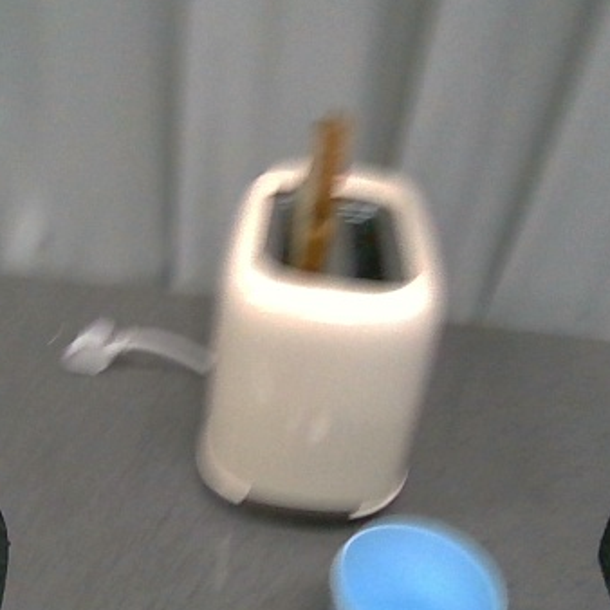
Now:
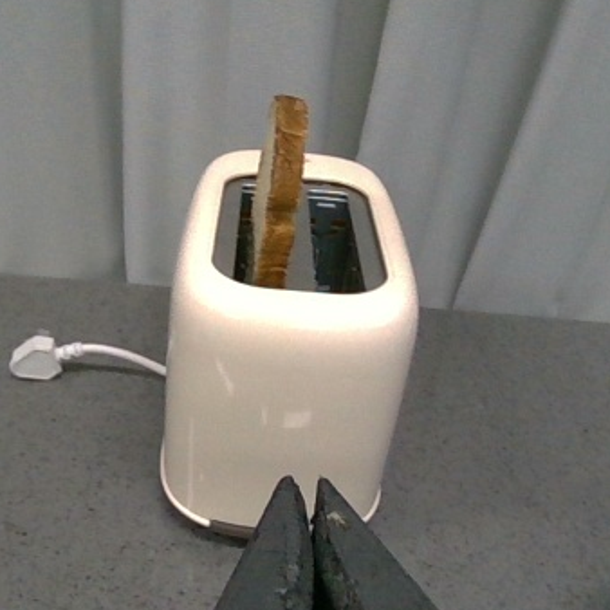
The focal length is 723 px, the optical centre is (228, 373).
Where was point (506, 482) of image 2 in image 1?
[520, 481]
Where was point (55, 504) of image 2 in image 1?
[102, 479]
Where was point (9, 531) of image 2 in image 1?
[62, 500]
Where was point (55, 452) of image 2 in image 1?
[103, 434]
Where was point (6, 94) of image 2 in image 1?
[71, 112]
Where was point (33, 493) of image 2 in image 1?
[83, 469]
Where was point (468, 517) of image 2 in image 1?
[482, 509]
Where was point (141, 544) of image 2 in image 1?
[179, 517]
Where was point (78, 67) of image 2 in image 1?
[138, 89]
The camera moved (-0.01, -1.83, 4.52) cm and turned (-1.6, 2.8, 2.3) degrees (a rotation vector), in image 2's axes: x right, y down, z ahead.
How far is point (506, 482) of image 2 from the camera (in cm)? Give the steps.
Same point in image 1: (520, 481)
Lens distortion: small
With the camera's turn undone = (520, 481) rotated by (1.6, -2.8, -2.3) degrees = (482, 448)
Shift in y = 448 - 482 = -34 px
Pixels from centre = 448 - 373 = 75 px
Depth = (focal length * move down - pixels from centre * move ahead) / shift = (723 * (-1.83) - 75 * 4.52) / (-34) = (-1323.09 - 339) / (-34) = -1662.09 / (-34) = 48.9 cm
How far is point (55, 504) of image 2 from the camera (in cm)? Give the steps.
Same point in image 1: (102, 479)
Lens distortion: small
With the camera's turn undone = (102, 479) rotated by (1.6, -2.8, -2.3) degrees = (70, 465)
Shift in y = 465 - 504 = -39 px
Pixels from centre = 465 - 373 = 92 px
Depth = (focal length * move down - pixels from centre * move ahead) / shift = (723 * (-1.83) - 92 * 4.52) / (-39) = (-1323.09 - 415.84) / (-39) = -1738.93 / (-39) = 44.6 cm
